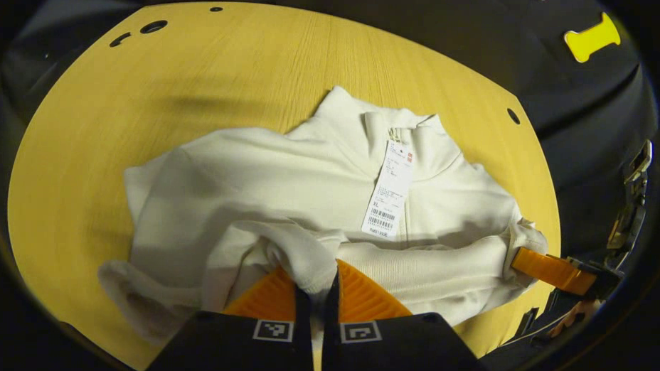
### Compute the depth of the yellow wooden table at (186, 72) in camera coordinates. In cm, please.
21.4 centimeters

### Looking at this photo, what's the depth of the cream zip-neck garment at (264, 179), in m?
0.183 meters

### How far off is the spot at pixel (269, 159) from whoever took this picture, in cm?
19.1 centimeters

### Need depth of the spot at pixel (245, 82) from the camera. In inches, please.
9.2 inches

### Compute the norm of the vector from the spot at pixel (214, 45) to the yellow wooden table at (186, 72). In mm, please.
74 millimeters

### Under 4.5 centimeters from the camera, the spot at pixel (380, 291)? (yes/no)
no

